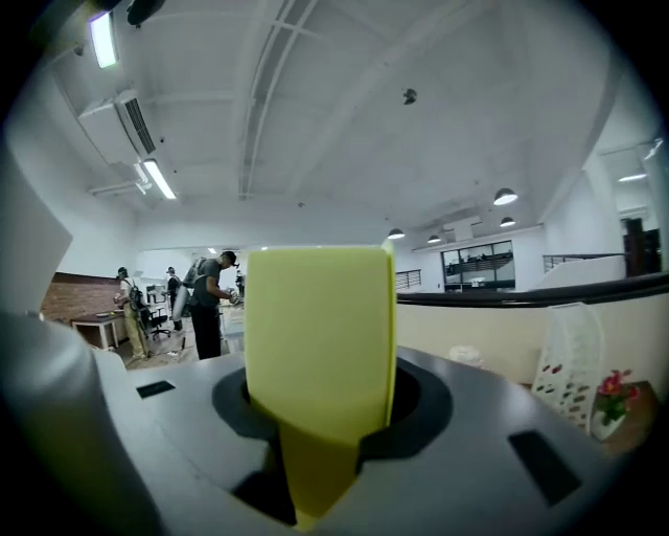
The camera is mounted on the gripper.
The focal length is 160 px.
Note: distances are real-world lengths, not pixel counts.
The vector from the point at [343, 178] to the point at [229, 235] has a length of 3.16 metres.
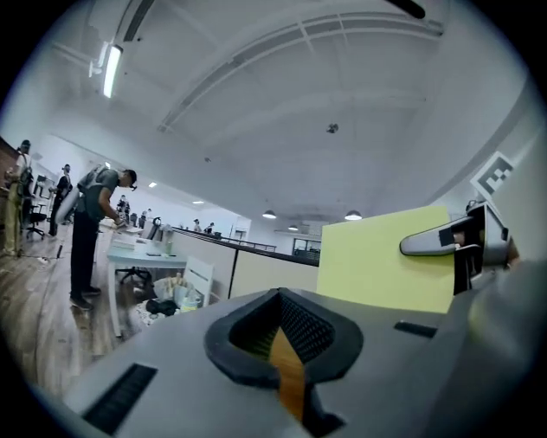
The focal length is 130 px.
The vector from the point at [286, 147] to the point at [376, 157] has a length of 2.27 metres.
